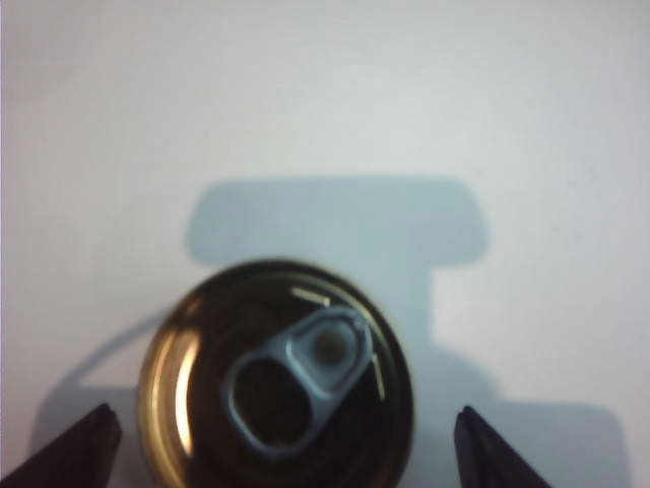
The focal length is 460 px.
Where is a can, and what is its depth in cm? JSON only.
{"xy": [269, 325], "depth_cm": 9.5}
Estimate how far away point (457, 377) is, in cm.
12.4
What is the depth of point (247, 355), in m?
0.093
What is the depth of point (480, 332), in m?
0.125
